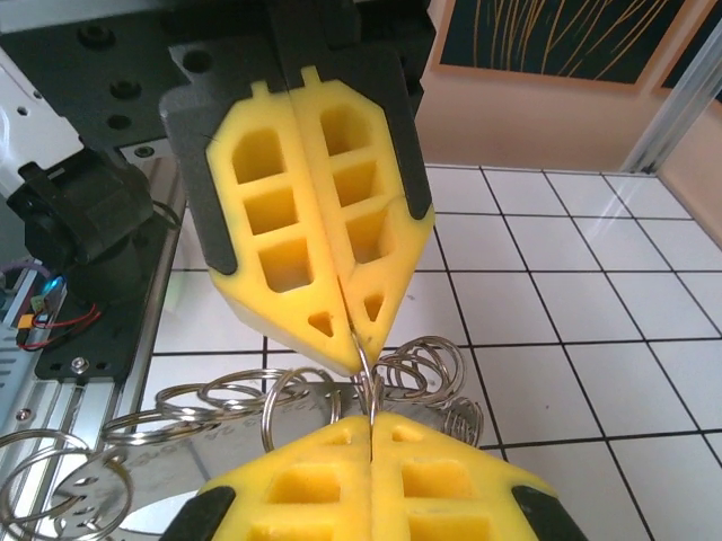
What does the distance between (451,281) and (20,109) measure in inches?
15.98

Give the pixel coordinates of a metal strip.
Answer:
[169, 457]

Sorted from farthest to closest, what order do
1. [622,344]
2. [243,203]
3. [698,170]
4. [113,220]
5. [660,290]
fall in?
[698,170] > [660,290] > [622,344] > [113,220] > [243,203]

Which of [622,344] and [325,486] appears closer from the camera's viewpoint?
[325,486]

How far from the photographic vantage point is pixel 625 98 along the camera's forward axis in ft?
2.236

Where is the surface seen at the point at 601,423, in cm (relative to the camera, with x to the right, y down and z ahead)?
(22.1, 13.6, 40.5)

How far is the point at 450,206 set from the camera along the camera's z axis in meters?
0.587

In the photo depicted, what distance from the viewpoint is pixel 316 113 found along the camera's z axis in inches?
3.71

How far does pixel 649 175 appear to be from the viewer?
0.707 meters

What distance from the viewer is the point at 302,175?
9.4 cm

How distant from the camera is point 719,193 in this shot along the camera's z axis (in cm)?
64.8

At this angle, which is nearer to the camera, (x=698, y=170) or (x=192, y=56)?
(x=192, y=56)

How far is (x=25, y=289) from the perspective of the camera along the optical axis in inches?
16.58

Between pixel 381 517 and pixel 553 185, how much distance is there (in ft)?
2.225

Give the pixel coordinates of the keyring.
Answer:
(367, 378)

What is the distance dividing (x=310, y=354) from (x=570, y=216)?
59.1 cm

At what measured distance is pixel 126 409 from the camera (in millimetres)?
357

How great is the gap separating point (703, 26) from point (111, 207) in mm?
774

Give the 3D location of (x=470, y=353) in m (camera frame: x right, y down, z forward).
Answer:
(0.108, 0.077, 0.438)
